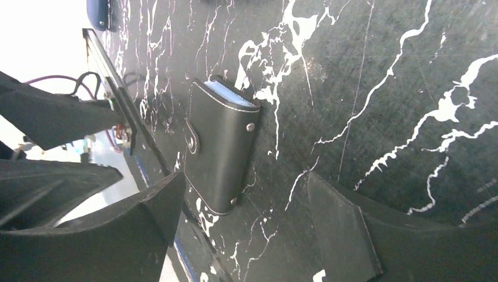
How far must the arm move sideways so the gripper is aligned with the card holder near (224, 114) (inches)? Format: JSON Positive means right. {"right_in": -0.6}
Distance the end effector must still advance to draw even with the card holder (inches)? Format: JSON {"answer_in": 2.2}
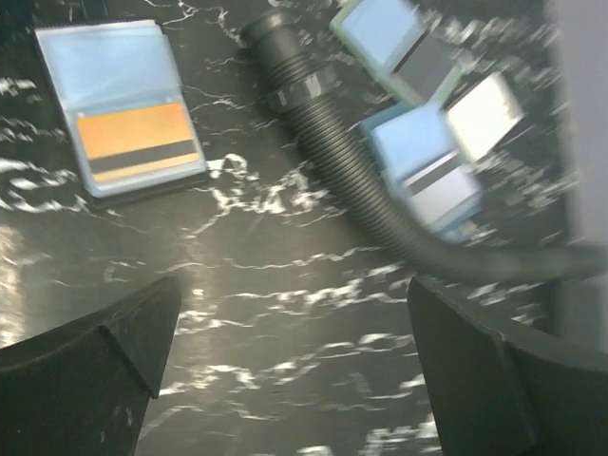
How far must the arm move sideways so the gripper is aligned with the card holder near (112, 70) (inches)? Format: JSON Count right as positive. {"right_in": -5.9}
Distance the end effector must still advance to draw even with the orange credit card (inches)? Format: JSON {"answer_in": 7.8}
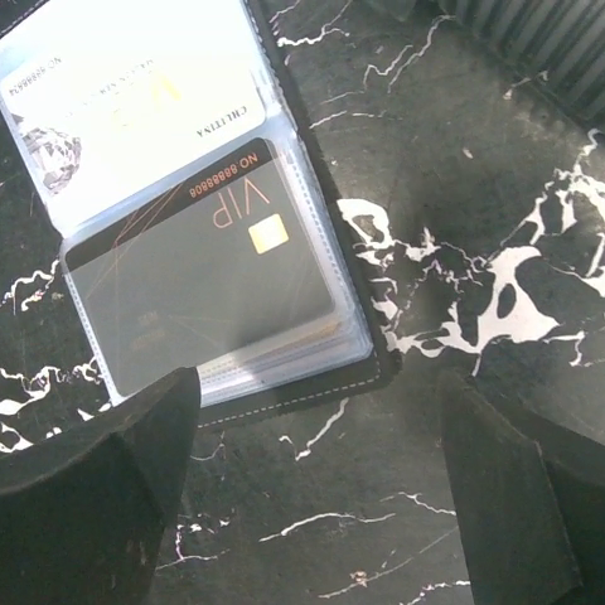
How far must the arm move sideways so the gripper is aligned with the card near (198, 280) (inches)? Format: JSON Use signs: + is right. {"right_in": -1.4}
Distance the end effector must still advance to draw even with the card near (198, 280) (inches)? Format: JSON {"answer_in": 1.4}
